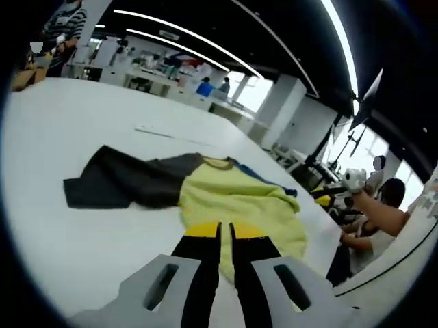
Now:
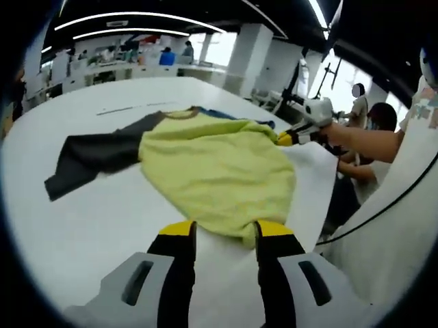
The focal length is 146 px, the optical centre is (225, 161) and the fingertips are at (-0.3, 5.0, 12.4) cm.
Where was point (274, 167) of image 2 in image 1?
[292, 237]
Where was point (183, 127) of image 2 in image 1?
[220, 180]
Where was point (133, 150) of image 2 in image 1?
[174, 194]
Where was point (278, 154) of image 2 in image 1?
[297, 225]
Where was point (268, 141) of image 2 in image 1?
[291, 213]
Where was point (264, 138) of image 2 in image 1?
[289, 209]
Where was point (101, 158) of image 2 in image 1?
[140, 190]
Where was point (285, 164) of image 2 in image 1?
[301, 235]
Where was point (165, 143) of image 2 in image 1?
[203, 193]
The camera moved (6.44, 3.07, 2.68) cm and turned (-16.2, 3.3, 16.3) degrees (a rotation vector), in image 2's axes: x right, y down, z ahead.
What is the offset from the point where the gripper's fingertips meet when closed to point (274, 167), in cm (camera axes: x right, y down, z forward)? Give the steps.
In image 1: (292, 237)
Lens distortion: too large to triangulate
Depth by eye ≈ 28.8 cm
Right of the camera ≈ 10.2 cm
Down from the camera ≈ 1.3 cm
Offset = (right, down, depth) - fingertips = (10.2, 1.3, 28.8) - (-0.3, 5.0, 12.4) = (10.5, -3.7, 16.4) cm
Is that point where the fingertips would close? no
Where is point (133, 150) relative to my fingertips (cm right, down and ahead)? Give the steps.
In image 1: (174, 194)
Lens distortion: too large to triangulate
Depth by eye ≈ 20.8 cm
Right of the camera ≈ -15.4 cm
Down from the camera ≈ -1.8 cm
Offset = (right, down, depth) - fingertips = (-15.4, -1.8, 20.8) - (-0.3, 5.0, 12.4) = (-15.1, -6.8, 8.4) cm
Is that point where the fingertips would close? no
